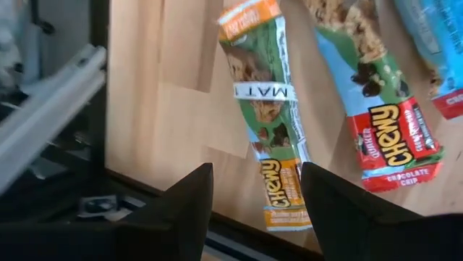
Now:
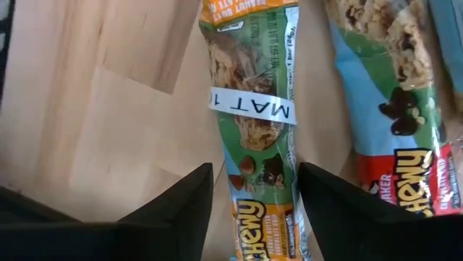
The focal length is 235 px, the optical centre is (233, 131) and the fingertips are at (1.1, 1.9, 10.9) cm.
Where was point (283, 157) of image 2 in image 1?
[287, 125]
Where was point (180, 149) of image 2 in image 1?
[220, 131]
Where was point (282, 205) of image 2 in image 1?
[292, 160]
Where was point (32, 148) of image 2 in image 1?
[127, 145]
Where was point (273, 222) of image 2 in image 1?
[288, 174]
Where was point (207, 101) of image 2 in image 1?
[232, 94]
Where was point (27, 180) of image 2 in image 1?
[126, 165]
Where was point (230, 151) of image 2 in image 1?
[250, 126]
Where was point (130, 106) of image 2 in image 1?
[183, 105]
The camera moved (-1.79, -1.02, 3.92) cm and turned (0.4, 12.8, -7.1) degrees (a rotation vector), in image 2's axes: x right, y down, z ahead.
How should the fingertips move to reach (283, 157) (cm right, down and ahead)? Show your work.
Same point in image 1: (287, 125)
Lens distortion: small
Corrected for the turn = (287, 125) rotated by (-0.4, -12.8, 7.1) degrees = (234, 130)
Parallax in x = 234 − 283 = -49 px
Pixels from centre = 234 − 233 = 1 px
Depth = (focal length × move right − pixels from centre × move ahead) ÷ parallax = (235 × (-1.79) − 1 × 3.92) ÷ (-49) = (-420.65 − 3.92) ÷ (-49) = -424.57 ÷ (-49) = 8.7 cm
Right of the camera = (x − centre x) × depth ÷ focal length = (283 − 233) × 8.7 ÷ 235 = 1.9 cm
Down from the camera = (y − centre y) × depth ÷ focal length = (157 − 131) × 8.7 ÷ 235 = 1.0 cm
From the fingertips = (right, down, depth) − fingertips = (1.9, 1.0, 8.7) − (1.1, 1.9, 10.9) = (0.8, -0.9, -2.2) cm
Between the fingers? maybe
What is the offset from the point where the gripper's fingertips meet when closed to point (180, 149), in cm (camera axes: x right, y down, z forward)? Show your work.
Same point in image 1: (220, 131)
Lens distortion: small
Corrected for the turn = (220, 131) rotated by (-0.4, -12.8, 7.1) degrees = (166, 128)
Parallax in y = 128 − 149 = -21 px
Pixels from centre = 128 − 131 = -3 px
Depth = (focal length × move down − pixels from centre × move ahead) ÷ parallax = (235 × (-1.02) − (-3) × 3.92) ÷ (-21) = (-239.7 − (-11.76)) ÷ (-21) = -227.94 ÷ (-21) = 10.9 cm
Right of the camera = (x − centre x) × depth ÷ focal length = (180 − 233) × 10.9 ÷ 235 = -2.5 cm
Down from the camera = (y − centre y) × depth ÷ focal length = (149 − 131) × 10.9 ÷ 235 = 0.8 cm
From the fingertips = (right, down, depth) − fingertips = (-2.5, 0.8, 10.9) − (1.1, 1.9, 10.9) = (-3.6, -1.1, 0.0) cm
Between the fingers? maybe
